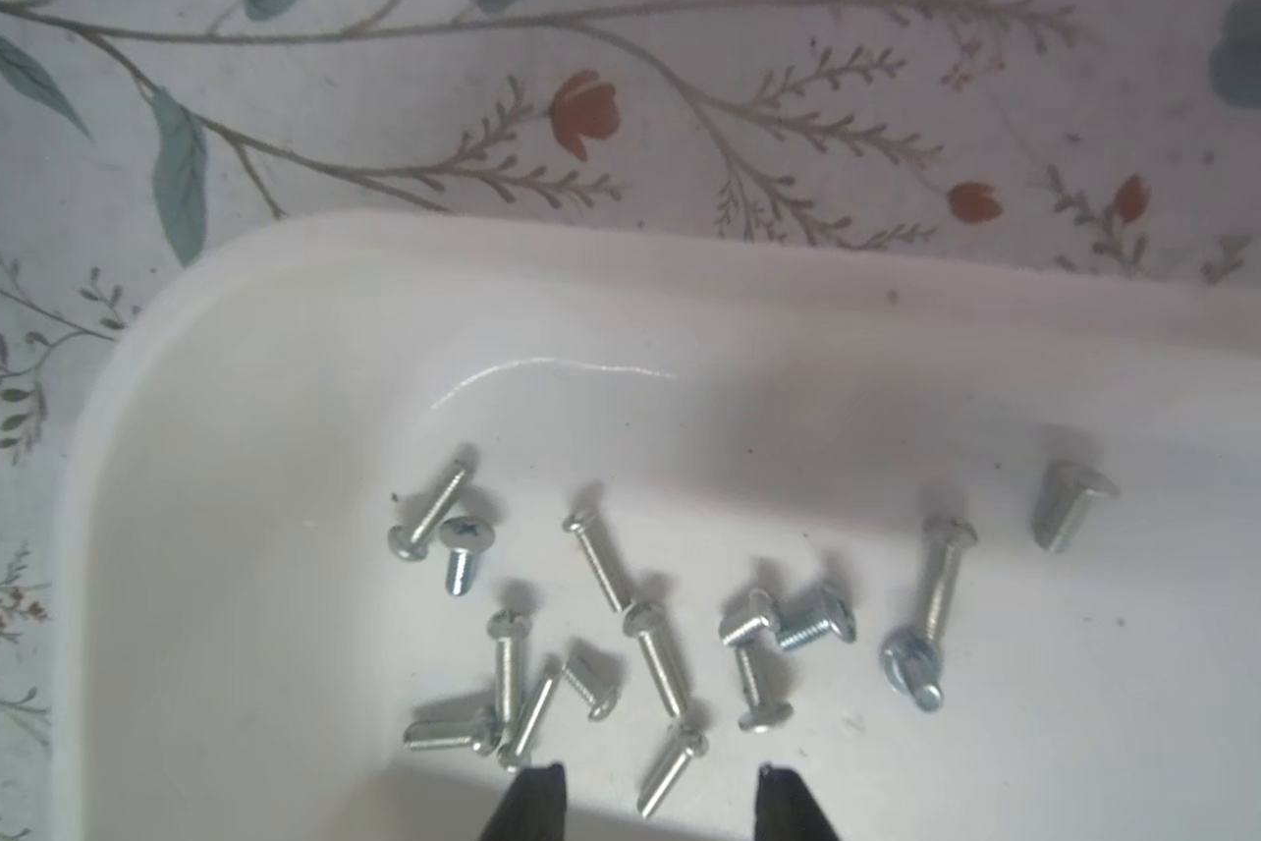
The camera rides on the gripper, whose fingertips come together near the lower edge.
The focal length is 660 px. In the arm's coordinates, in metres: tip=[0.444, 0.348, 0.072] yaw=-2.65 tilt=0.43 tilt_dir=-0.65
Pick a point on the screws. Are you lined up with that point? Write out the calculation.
Screws: at (654, 652)
Spot straight below the gripper: (704, 659)
Error right in the image ≈ -0.011 m
Error up in the image ≈ 0.001 m
Image right, in the arm's axes = (cos(yaw), sin(yaw)) = (cos(-2.65), sin(-2.65)) = (-0.882, -0.472)
Image up, in the arm's axes = (-sin(yaw), cos(yaw)) = (0.472, -0.882)
Move = error right · image right + error up · image up = -0.011 · (-0.882, -0.472) + 0.001 · (0.472, -0.882) = (0.010, 0.004) m
Target = tip + move = (0.444, 0.348) + (0.010, 0.004) = (0.454, 0.352) m
Length of the move = √(0.010² + 0.004²) = 0.011 m
Lined up (within 0.02 m)? 0.011 < 0.02, so yes
